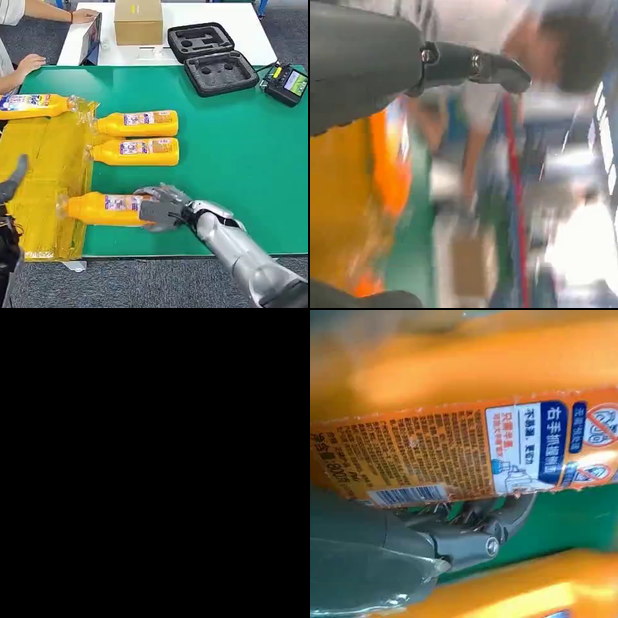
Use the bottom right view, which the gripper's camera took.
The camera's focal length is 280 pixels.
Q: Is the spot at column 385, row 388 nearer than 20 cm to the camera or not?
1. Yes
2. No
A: 1
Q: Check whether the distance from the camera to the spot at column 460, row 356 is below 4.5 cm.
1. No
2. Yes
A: 1
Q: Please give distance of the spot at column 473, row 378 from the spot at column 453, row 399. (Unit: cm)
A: 1 cm
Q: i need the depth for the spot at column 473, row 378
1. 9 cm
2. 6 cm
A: 1
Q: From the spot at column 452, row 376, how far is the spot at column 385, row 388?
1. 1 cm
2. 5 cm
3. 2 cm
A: 3
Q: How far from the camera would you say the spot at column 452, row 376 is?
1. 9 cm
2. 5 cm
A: 1
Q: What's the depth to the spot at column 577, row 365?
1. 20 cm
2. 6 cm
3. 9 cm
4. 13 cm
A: 3
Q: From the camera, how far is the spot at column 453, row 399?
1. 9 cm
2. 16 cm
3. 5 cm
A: 1
